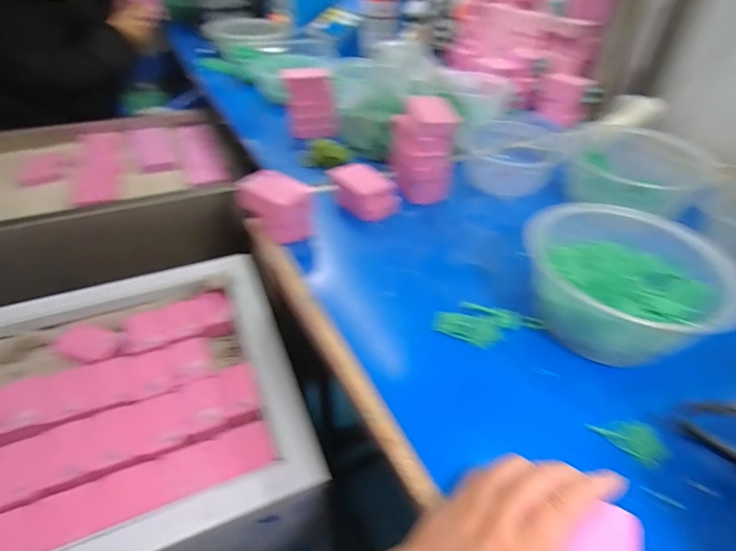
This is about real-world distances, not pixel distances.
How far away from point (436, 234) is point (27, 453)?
19.81 inches

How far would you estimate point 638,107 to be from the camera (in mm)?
657

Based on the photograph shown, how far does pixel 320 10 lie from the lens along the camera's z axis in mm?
1086

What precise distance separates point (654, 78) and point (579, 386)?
2.102ft

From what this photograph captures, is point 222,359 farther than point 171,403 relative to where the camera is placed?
Yes

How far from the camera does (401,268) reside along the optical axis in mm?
458

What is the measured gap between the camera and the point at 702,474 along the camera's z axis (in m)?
0.287

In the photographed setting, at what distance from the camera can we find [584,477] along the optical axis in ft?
0.751

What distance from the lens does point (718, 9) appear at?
63.2cm

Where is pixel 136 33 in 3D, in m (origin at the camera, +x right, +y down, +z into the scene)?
(-0.535, -0.561, 1.065)

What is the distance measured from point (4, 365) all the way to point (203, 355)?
0.810 ft

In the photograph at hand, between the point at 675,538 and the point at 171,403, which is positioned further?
the point at 171,403

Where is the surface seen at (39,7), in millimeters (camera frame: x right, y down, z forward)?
(-644, -525, 914)

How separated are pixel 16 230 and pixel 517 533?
784mm

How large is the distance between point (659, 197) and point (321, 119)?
49.5 cm

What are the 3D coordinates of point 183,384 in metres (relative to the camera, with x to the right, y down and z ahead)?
(-0.228, 0.136, 0.551)

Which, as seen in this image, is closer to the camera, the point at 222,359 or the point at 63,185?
the point at 222,359

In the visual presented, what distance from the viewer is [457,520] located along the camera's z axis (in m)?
0.238

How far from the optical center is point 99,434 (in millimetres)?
497

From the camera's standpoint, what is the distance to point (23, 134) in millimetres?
968

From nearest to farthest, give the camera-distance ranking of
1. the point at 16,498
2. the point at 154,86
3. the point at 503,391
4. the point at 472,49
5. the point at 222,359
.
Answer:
1. the point at 503,391
2. the point at 16,498
3. the point at 222,359
4. the point at 472,49
5. the point at 154,86

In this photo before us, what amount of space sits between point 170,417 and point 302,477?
0.182m

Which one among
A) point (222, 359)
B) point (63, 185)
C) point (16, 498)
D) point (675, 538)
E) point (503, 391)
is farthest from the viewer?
point (63, 185)
